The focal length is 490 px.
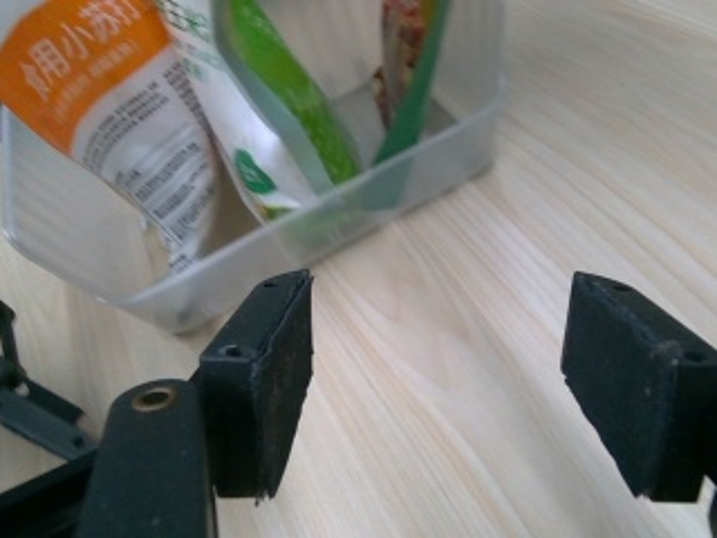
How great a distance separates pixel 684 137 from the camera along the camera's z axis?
25.8cm

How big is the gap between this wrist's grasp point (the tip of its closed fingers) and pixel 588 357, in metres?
0.036

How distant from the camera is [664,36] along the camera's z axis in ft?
1.001

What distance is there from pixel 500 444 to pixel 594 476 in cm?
3.7

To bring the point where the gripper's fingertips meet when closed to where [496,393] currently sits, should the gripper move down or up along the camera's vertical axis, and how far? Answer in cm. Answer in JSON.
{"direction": "down", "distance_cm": 4.8}

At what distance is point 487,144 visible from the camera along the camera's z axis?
0.261m

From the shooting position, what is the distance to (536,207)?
0.849ft

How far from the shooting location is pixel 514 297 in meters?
0.234

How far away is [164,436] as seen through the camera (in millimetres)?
61

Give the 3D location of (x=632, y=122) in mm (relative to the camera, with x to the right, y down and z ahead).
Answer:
(160, -86, 273)

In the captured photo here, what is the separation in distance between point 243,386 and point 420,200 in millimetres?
216

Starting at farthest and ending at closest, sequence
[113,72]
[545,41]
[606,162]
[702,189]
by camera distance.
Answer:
[545,41]
[606,162]
[702,189]
[113,72]

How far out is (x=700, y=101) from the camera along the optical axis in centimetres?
26.9

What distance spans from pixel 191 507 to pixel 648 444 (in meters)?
0.066

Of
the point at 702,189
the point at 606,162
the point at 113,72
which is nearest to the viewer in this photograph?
the point at 113,72

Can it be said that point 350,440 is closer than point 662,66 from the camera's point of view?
Yes

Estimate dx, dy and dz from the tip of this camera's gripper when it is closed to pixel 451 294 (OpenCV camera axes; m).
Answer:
(0.031, 0.006, 0.132)

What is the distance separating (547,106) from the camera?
29.7cm

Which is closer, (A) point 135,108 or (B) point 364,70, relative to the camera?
(A) point 135,108

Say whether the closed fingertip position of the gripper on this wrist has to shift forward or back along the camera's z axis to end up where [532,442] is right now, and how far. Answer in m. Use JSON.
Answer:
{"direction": "forward", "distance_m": 0.085}

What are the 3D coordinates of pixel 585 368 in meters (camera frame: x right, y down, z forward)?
(0.044, 0.019, 0.092)

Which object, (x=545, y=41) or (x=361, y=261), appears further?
(x=545, y=41)

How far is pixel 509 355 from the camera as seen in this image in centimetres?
21.9

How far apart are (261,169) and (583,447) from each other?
0.180m

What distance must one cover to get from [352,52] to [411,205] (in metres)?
0.132

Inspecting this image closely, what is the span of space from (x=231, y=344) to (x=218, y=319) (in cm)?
20.6

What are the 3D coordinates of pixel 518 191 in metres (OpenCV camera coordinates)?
(0.090, -0.043, 0.267)
